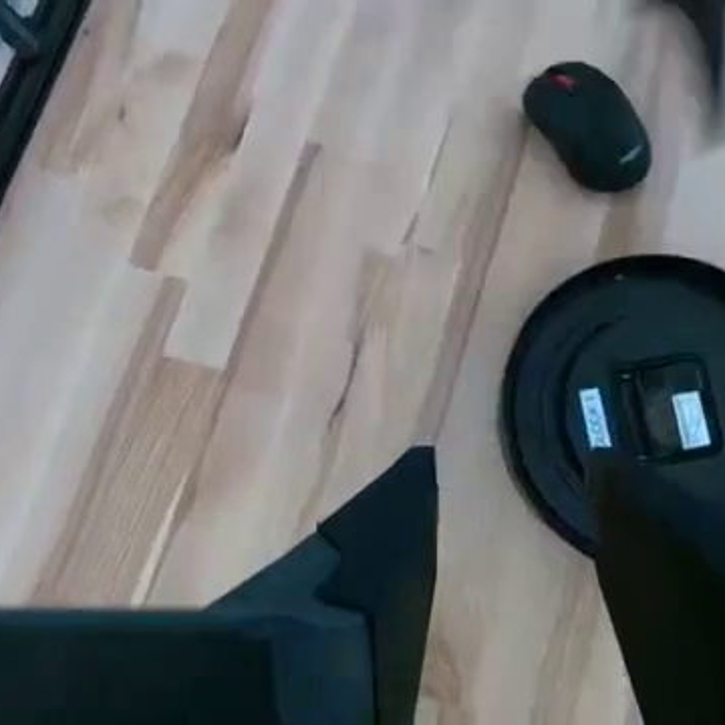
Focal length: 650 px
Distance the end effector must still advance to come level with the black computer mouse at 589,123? 38.5 cm
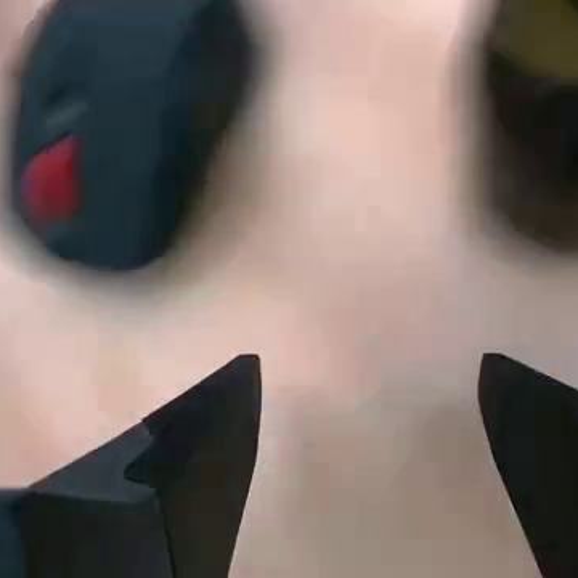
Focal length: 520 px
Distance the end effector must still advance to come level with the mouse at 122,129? 4.0 cm
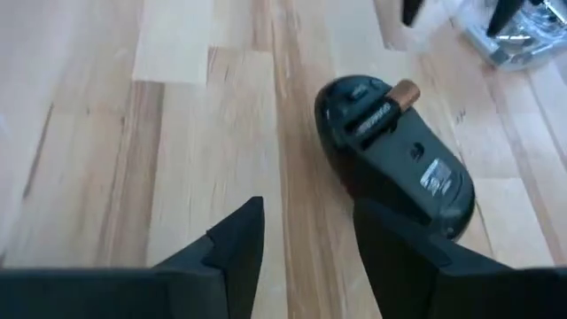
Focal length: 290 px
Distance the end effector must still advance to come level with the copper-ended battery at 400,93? 6.1 cm
